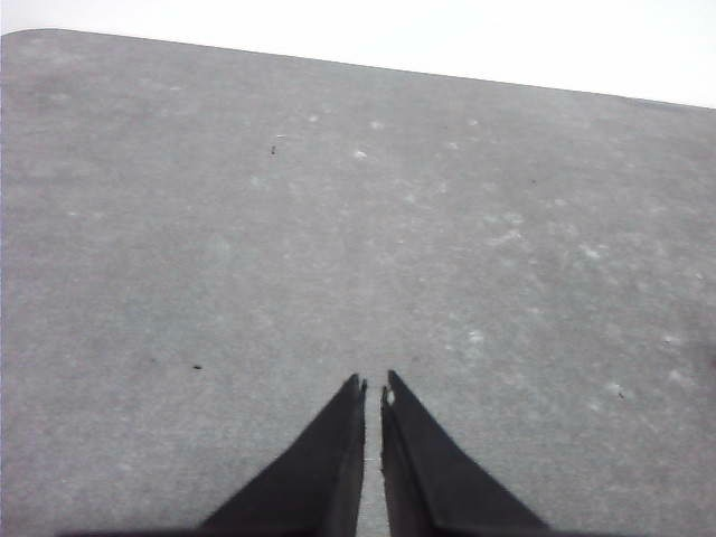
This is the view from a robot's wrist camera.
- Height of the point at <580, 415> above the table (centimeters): 0.0
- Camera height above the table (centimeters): 20.4
